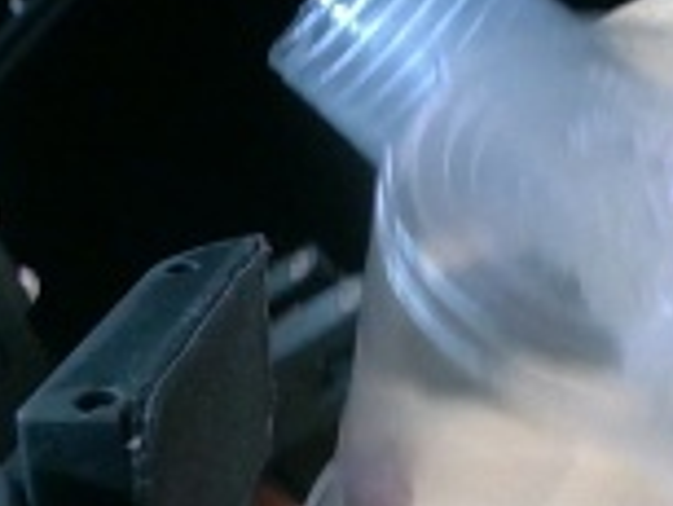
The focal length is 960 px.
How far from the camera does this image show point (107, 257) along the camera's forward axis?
4.135 feet

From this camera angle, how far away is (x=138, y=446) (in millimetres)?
74

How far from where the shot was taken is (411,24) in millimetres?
190

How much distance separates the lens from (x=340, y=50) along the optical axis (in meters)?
0.191

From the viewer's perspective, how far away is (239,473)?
97 millimetres

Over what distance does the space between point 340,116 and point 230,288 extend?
11.4 cm

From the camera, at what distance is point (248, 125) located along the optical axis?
4.219 ft

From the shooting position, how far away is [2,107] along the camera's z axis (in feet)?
3.987

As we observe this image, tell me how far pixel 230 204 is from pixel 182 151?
0.091m

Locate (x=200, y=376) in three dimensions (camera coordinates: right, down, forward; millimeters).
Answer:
(-12, 11, 86)

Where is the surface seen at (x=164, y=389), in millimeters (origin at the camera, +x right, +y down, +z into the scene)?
(-13, 11, 78)

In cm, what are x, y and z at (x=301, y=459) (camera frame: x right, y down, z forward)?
(-0.6, 4.0, 18.8)

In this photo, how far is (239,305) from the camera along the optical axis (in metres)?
0.097

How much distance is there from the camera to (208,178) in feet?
4.194
